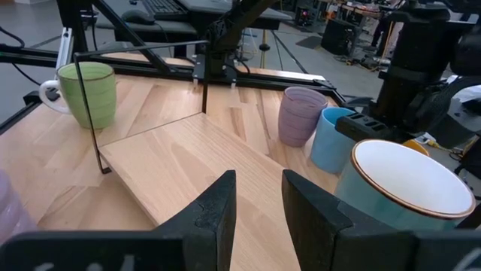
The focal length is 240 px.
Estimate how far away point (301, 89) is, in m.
0.498
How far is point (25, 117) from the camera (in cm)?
46.4
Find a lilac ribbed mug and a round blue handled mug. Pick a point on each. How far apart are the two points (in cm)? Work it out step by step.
Lilac ribbed mug: pixel (303, 105), depth ≈ 45.0 cm
Round blue handled mug: pixel (396, 184), depth ≈ 19.6 cm
Offset in the image plane ≈ 9.9 cm
Depth offset = 45.0 − 19.6 = 25.4 cm
Total distance = √(offset in the image plane² + depth offset²) = √(9.9² + 25.4²) = 27.3 cm
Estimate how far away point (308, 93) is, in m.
0.495
